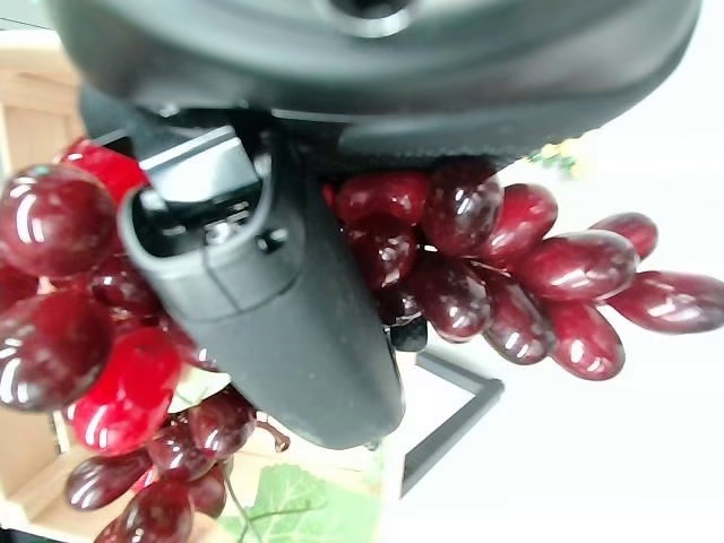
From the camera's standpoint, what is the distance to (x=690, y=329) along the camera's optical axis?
104 millimetres

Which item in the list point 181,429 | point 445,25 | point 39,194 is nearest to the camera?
point 445,25

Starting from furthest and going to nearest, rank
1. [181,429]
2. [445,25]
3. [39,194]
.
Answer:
[181,429]
[39,194]
[445,25]

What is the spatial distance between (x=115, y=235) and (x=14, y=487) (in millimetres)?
245

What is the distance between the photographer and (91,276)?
0.251 feet

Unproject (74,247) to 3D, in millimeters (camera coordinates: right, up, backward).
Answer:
(-58, 7, -70)

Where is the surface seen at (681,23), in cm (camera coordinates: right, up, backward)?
(4.2, 3.4, -4.4)

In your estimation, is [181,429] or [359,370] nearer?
[359,370]

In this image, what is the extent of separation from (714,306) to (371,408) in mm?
103

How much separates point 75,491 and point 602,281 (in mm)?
162

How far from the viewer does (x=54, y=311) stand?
6.7 centimetres

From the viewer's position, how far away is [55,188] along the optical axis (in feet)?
0.22

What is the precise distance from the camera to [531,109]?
5.0cm

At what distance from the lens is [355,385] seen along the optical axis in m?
0.07

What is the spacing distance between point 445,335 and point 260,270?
5.6 cm

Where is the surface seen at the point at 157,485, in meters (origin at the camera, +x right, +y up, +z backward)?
(-0.065, -0.065, -0.109)

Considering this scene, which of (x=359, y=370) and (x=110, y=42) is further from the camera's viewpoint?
(x=359, y=370)

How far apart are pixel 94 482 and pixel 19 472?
0.565 ft

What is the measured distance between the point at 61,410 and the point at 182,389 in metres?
0.03

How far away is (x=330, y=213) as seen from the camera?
0.224ft

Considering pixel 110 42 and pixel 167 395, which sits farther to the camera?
pixel 167 395

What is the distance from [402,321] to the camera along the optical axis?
3.88 inches

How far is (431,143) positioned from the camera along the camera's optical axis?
6.2 centimetres
